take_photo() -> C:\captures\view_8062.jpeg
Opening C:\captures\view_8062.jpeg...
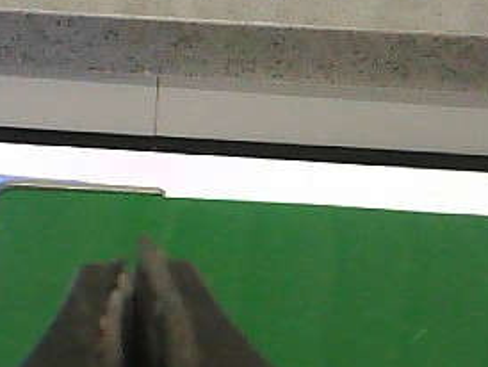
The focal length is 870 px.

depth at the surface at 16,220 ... 0.365 m.
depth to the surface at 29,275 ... 0.333 m.
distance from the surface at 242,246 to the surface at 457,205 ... 0.231 m.
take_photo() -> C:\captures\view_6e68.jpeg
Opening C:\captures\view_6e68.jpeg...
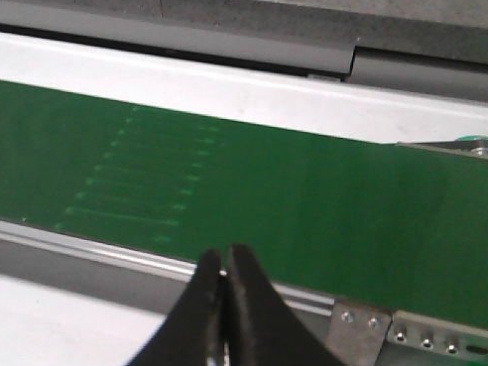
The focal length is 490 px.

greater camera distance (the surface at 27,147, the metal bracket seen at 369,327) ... The surface at 27,147.
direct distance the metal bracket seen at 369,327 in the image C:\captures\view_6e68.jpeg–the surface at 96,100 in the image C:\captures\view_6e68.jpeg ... 0.290 m.
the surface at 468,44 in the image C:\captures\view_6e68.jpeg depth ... 0.505 m.
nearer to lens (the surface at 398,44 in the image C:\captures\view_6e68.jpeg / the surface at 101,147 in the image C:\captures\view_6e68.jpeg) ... The surface at 101,147 in the image C:\captures\view_6e68.jpeg.
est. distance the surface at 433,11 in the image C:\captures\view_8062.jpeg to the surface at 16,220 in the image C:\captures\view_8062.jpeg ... 0.341 m.
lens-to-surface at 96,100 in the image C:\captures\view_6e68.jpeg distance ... 0.430 m.
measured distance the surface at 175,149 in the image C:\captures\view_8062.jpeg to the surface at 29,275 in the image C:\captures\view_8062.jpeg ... 0.276 m.
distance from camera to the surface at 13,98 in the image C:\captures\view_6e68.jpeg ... 0.431 m.
